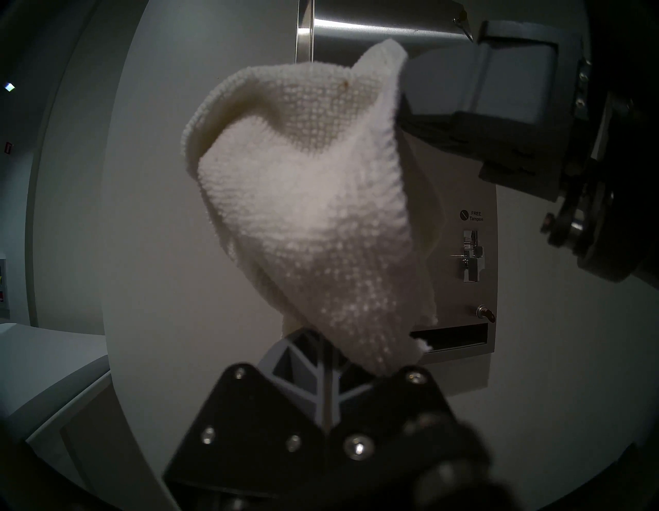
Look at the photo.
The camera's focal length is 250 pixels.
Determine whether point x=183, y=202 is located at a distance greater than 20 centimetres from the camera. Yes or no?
yes

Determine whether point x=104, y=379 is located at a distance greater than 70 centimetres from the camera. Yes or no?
no

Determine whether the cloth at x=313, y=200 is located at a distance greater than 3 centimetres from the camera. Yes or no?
yes

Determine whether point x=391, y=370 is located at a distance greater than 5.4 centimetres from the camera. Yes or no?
yes

